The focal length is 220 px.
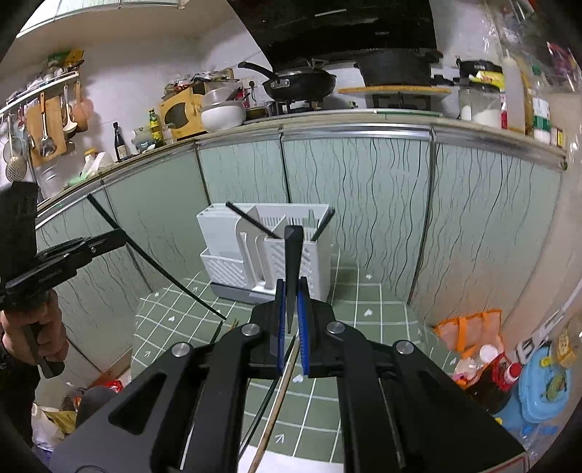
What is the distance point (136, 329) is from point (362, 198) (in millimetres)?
676

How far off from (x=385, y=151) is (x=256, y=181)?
18.19 inches

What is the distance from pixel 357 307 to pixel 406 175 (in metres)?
0.359

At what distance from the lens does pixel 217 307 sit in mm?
434

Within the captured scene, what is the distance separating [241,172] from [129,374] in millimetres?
1046

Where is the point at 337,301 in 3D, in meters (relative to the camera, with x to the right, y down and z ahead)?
(0.094, 0.133, 0.415)

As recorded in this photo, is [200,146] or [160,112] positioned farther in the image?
[160,112]

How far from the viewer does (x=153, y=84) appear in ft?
3.351

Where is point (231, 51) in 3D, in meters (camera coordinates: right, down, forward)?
(-0.395, -1.247, 1.125)

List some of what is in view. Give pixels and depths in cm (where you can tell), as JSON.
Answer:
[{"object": "slotted white plastic rack", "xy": [269, 251], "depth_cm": 34.6}, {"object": "green checked table", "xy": [364, 328]}]

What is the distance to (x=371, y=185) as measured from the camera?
58.2cm

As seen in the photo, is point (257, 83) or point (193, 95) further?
point (257, 83)

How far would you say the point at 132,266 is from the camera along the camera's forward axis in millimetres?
716

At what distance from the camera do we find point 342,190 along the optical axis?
0.641 metres

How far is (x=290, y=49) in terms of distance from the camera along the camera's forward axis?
87.6cm

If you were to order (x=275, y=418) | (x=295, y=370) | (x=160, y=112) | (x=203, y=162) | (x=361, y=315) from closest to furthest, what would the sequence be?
1. (x=275, y=418)
2. (x=295, y=370)
3. (x=361, y=315)
4. (x=203, y=162)
5. (x=160, y=112)

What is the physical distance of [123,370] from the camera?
661mm

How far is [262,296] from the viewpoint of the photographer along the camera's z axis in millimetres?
400
